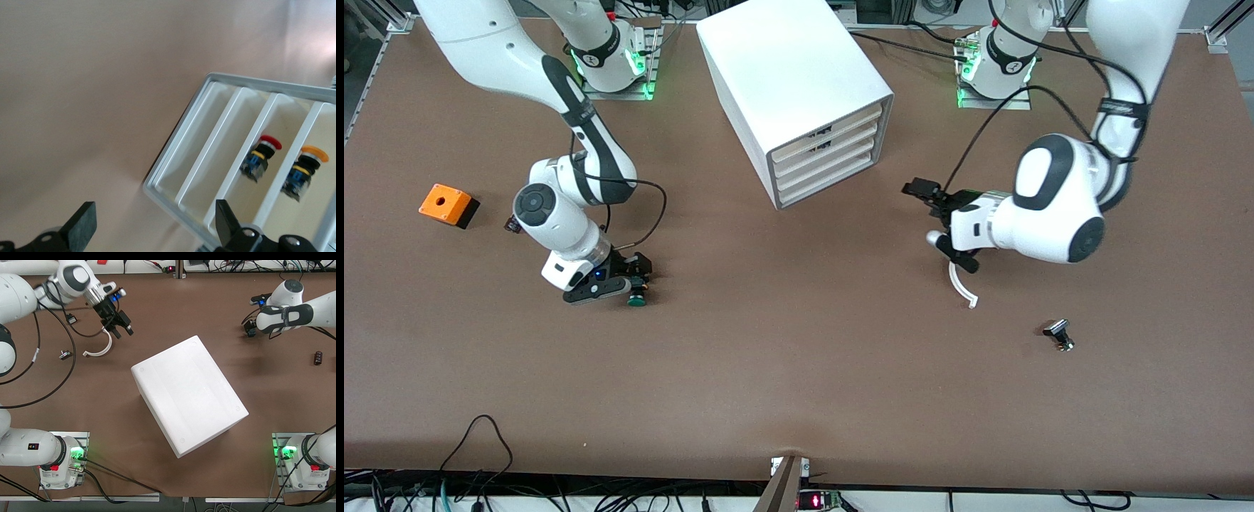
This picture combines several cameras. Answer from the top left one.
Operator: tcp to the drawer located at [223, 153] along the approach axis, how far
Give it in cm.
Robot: Projected onto the approach axis, the distance from the fingertips to the drawer located at [223, 153] comes to 21.6 centimetres.
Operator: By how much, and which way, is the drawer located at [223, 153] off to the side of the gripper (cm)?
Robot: Lining my fingers up with the drawer located at [223, 153] takes a sideways move of 11.1 centimetres to the right.
